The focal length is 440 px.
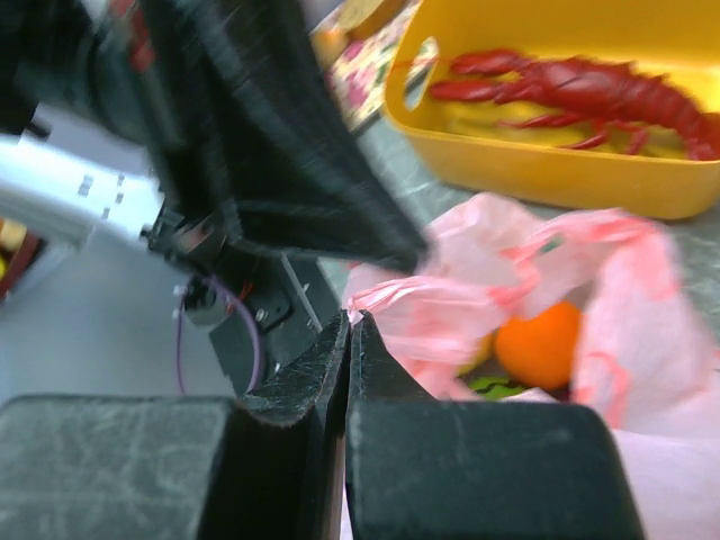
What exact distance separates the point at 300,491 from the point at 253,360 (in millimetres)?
473

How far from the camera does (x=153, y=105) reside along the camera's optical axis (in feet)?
0.47

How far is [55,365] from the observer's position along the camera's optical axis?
645 mm

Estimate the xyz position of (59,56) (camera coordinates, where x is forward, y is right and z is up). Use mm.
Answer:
(170, -121, 82)

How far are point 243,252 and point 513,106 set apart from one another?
350mm

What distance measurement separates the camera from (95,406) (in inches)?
1.34

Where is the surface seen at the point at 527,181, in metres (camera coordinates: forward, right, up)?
(0.403, 0.145, 0.078)

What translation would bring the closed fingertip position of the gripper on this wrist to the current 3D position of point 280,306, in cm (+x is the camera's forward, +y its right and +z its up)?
(37.1, -9.8, -2.7)

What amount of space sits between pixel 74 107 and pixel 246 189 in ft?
0.27

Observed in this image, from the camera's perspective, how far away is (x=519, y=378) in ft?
1.10

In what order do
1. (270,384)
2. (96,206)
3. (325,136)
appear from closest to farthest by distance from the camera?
(270,384), (325,136), (96,206)

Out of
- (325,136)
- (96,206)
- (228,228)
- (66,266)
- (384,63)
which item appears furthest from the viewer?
(66,266)

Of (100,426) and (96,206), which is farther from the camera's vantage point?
(96,206)

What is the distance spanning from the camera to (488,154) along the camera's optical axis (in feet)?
1.25

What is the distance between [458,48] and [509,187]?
190mm

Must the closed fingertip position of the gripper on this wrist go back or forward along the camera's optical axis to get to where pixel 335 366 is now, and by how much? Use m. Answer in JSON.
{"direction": "back", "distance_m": 0.053}

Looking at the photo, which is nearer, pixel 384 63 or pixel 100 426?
pixel 100 426

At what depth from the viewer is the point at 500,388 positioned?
0.34 m

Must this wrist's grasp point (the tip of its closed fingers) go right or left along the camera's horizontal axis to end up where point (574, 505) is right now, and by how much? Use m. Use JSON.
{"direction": "right", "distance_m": 0.019}

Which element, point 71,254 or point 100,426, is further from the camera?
point 71,254

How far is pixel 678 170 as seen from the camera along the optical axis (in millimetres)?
306

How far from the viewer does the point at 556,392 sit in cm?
32.6

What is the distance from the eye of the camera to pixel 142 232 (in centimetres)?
42.4

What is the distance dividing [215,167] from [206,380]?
0.42 meters

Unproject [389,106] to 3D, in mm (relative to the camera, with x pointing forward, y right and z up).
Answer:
(428, 21, 156)

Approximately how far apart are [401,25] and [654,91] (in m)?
0.36

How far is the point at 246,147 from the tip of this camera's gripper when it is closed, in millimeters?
77
